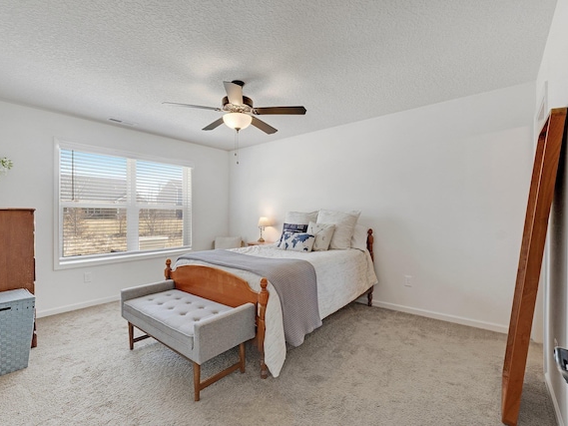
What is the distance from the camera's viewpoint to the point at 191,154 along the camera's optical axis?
4.89 meters

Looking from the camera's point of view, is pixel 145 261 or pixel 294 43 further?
pixel 145 261

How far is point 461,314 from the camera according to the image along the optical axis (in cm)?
313

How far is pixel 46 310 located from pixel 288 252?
2.97 m

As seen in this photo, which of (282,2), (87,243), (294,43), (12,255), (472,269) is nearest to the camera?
(282,2)

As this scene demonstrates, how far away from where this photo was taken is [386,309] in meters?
3.59

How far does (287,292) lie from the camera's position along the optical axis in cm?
229

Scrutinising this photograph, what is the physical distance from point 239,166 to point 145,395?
4.09 metres

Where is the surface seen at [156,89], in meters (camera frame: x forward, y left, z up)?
(2.81, 1.28, 1.24)

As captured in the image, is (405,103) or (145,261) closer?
(405,103)

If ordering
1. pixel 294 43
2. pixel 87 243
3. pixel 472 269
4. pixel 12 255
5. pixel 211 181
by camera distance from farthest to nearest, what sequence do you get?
1. pixel 211 181
2. pixel 87 243
3. pixel 472 269
4. pixel 12 255
5. pixel 294 43

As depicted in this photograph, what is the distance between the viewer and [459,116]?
3140 millimetres

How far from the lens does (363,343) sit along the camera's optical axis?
2668mm

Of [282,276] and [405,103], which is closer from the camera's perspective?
[282,276]

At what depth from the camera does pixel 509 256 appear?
113 inches

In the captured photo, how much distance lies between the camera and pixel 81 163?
3.70 m

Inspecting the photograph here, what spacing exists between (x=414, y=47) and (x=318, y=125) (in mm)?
1924

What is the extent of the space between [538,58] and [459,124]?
880 mm

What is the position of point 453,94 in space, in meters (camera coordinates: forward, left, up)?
(3.04, -1.83, 1.28)

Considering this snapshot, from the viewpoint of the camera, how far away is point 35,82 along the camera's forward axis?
2.64 metres

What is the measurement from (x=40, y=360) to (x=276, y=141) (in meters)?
3.97

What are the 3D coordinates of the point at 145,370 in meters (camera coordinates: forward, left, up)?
(2.20, 1.09, -1.24)

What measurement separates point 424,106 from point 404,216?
1342mm
